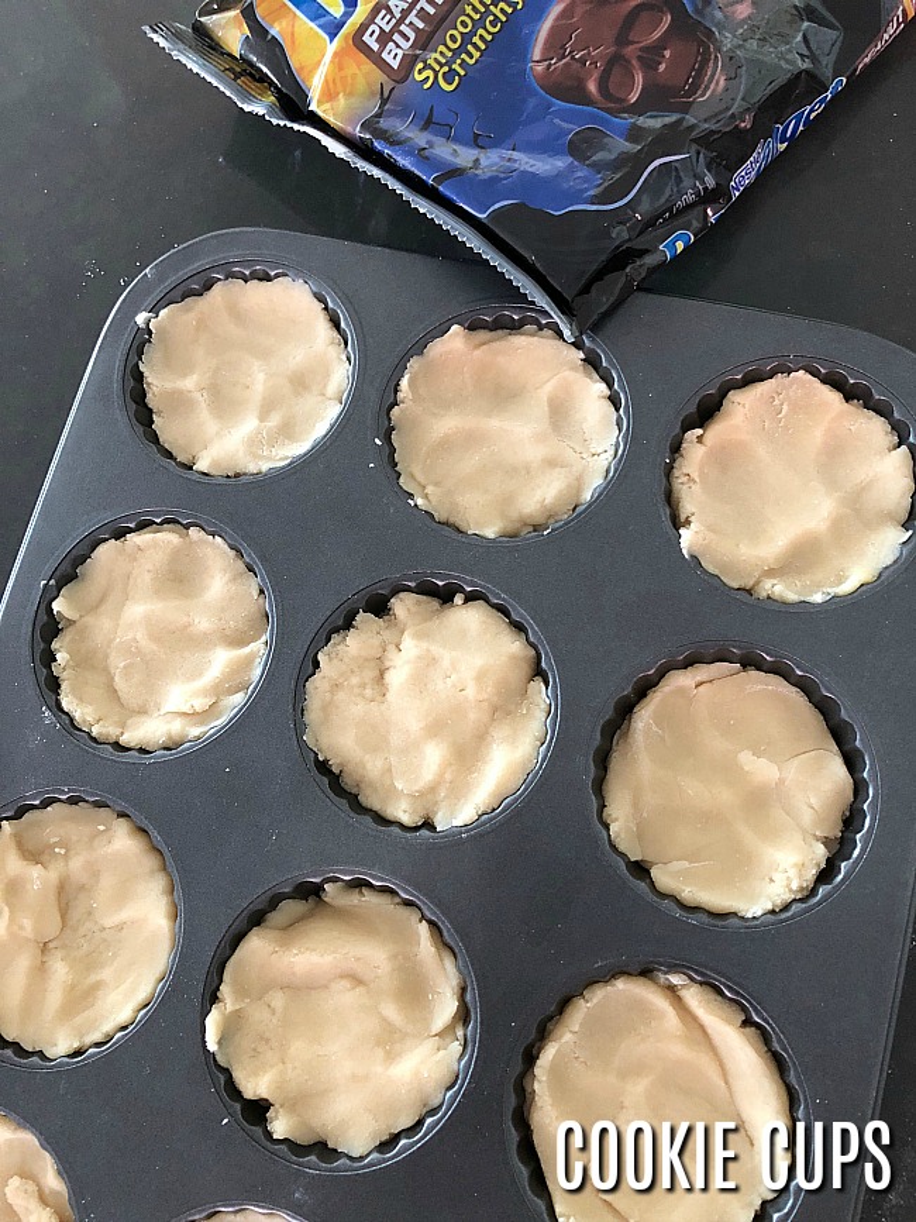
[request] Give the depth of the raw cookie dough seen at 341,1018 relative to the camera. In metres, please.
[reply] I'd estimate 0.361 metres.
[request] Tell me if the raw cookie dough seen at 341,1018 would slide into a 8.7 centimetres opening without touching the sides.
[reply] Yes.
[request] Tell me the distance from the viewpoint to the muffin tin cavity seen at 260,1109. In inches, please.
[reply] Roughly 14.4 inches from the viewpoint.
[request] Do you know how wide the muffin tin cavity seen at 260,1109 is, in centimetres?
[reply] About 7.0 centimetres.
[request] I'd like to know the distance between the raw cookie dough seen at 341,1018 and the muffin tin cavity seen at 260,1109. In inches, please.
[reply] It comes to 1.2 inches.
